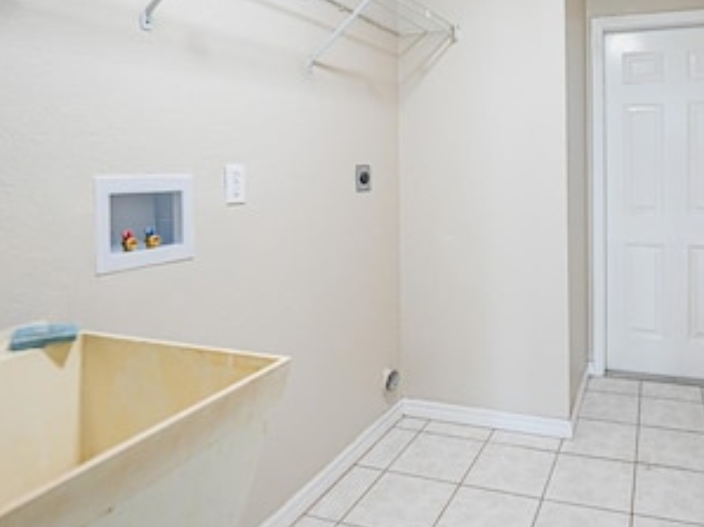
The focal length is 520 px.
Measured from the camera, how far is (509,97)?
6.85 feet

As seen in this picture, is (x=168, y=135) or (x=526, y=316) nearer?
(x=168, y=135)

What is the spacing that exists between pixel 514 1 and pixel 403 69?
0.61 meters

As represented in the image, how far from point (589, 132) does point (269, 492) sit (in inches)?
84.3

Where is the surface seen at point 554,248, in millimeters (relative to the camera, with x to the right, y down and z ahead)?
(877, -62, 2113)

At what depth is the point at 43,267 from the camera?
131cm

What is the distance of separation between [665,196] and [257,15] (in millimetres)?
2156

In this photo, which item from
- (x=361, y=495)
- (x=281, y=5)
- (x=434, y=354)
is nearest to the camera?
(x=281, y=5)

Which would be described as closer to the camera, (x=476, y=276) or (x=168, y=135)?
(x=168, y=135)

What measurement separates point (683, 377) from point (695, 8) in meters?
2.00

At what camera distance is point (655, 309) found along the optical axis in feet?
8.58

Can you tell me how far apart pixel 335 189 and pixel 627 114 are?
5.45 ft

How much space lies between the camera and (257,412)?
1.03 metres

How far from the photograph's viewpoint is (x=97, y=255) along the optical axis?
4.55ft

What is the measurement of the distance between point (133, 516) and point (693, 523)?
65.4 inches

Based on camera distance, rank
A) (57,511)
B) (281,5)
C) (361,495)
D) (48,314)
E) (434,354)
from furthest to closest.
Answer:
(434,354) → (361,495) → (281,5) → (48,314) → (57,511)

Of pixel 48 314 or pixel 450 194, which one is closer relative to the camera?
pixel 48 314

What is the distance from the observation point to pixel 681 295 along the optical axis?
2.52 metres

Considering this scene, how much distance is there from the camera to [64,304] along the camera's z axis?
4.43ft

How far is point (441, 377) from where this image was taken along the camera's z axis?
2529 mm

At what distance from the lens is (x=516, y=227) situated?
219 centimetres

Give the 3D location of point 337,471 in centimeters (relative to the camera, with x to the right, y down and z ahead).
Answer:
(1, 75, 222)

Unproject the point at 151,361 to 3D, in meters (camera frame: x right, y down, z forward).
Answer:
(-0.35, 0.17, 1.22)
